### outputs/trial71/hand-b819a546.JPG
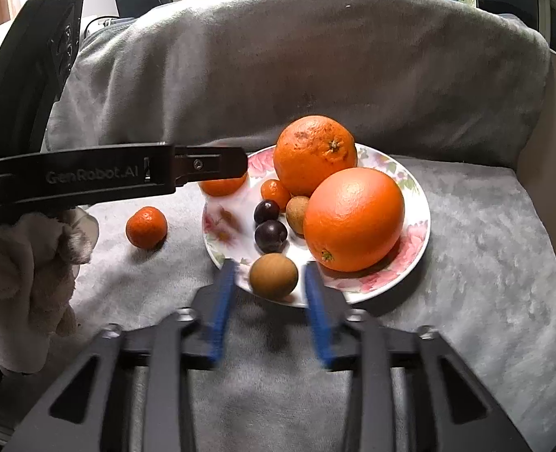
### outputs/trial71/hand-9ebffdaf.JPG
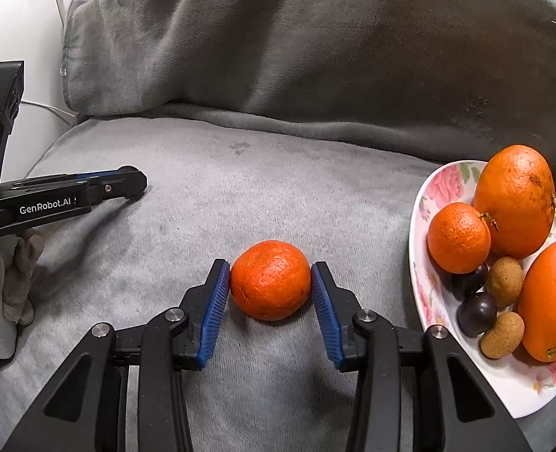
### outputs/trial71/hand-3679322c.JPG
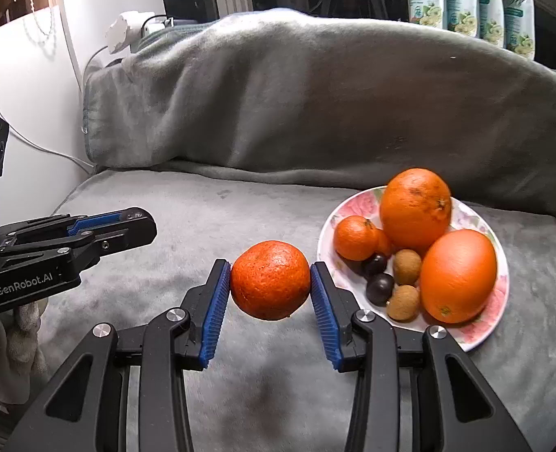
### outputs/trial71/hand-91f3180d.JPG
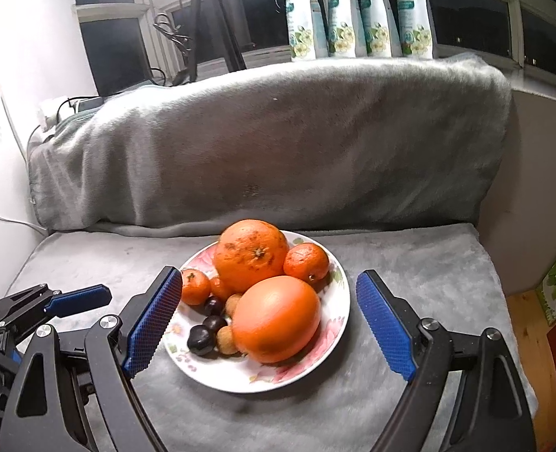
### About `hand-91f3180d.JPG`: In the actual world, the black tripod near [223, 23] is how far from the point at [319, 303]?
Roughly 34.7 centimetres.

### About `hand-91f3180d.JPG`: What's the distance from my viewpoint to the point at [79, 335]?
Roughly 6.3 centimetres from the viewpoint.

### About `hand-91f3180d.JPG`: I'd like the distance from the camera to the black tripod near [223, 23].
Somewhere near 24.5 centimetres.

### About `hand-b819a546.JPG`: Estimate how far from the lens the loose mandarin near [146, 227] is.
The loose mandarin near [146, 227] sits about 19.6 centimetres away.

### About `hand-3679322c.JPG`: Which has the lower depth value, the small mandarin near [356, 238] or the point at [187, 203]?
The small mandarin near [356, 238] is nearer the lens.

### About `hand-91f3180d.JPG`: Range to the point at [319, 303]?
The camera is 18.9 centimetres from the point at [319, 303].

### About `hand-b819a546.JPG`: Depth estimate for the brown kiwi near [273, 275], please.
Somewhere near 11.2 centimetres.

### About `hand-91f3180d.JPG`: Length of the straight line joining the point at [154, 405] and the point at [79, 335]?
It's about 16.9 centimetres.

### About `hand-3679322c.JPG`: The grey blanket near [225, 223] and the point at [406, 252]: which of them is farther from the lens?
The grey blanket near [225, 223], I'd say.

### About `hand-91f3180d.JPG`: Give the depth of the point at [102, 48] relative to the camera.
55.4 centimetres.

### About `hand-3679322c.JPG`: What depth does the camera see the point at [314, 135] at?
Somewhere near 26.6 centimetres.

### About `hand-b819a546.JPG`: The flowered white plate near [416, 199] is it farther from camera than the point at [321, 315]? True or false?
True

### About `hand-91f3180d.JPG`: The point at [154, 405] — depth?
16.7 centimetres from the camera.

